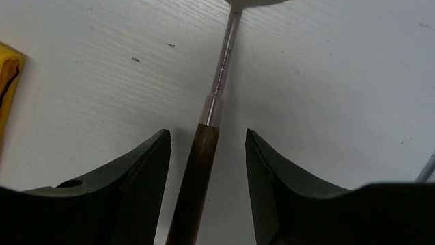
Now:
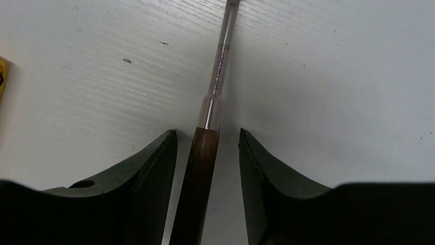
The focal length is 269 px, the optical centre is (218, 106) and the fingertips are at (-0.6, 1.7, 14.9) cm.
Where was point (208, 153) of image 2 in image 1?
[208, 148]
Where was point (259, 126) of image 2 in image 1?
[256, 126]
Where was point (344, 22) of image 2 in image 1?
[336, 34]
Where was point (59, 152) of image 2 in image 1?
[68, 142]
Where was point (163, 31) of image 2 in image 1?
[170, 34]
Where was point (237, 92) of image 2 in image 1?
[236, 93]
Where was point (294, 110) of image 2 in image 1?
[288, 113]
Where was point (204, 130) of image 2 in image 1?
[206, 126]
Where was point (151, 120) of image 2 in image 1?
[154, 116]
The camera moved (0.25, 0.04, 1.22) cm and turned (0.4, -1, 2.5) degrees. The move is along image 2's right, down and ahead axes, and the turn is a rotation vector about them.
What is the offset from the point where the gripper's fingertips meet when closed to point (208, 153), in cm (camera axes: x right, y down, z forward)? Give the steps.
In image 1: (208, 148)
Lens distortion: small
Without the rotation = (208, 148) rotated by (-0.4, 1, -2.5) degrees = (215, 150)
Shift in x = 215 - 208 = 7 px, too small to triangulate
Depth ~ 12.8 cm
Right of the camera = (x - centre x) * depth / focal length = (208 - 218) * 12.8 / 269 = -0.5 cm
Down from the camera = (y - centre y) * depth / focal length = (153 - 106) * 12.8 / 269 = 2.2 cm
From the fingertips = (right, down, depth) - fingertips = (-0.5, 2.2, 12.8) - (-0.6, 1.7, 14.9) = (0.1, 0.5, -2.1) cm
Between the fingers? maybe
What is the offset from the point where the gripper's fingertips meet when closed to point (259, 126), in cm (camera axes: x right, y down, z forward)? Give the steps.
In image 1: (256, 126)
Lens distortion: small
Without the rotation = (256, 126) rotated by (-0.4, 1, -2.5) degrees = (262, 126)
Shift in x = 262 - 259 = 3 px, too small to triangulate
Depth ~ 15.0 cm
Right of the camera = (x - centre x) * depth / focal length = (259 - 218) * 15.0 / 269 = 2.3 cm
Down from the camera = (y - centre y) * depth / focal length = (126 - 106) * 15.0 / 269 = 1.1 cm
From the fingertips = (right, down, depth) - fingertips = (2.3, 1.1, 15.0) - (-0.6, 1.7, 14.9) = (2.9, -0.6, 0.1) cm
Between the fingers? maybe
